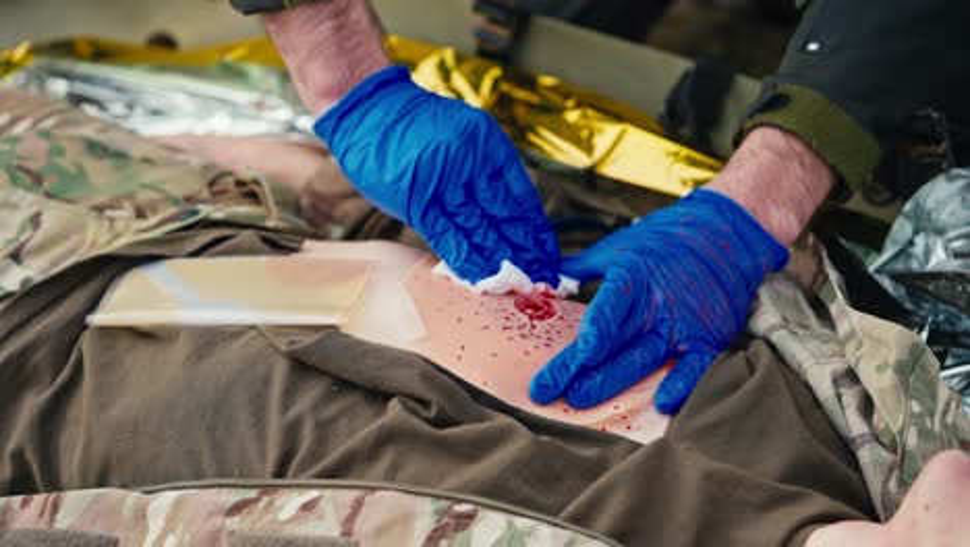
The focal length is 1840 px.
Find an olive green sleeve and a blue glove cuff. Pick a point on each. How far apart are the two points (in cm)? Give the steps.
Olive green sleeve: pixel (819, 129), depth: about 129.7 cm
Blue glove cuff: pixel (740, 228), depth: about 126.5 cm
Offset across the image: about 9.3 cm
Depth offset = 129.7 - 126.5 = 3.2 cm
Distance = sqrt(offset across the image^2 + depth offset^2) = sqrt(9.3^2 + 3.2^2) = 9.8 cm
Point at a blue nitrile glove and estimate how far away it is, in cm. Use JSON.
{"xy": [662, 301], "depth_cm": 121.0}
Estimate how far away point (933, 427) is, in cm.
109.9
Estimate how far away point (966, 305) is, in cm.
123.1
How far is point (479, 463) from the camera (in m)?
1.093
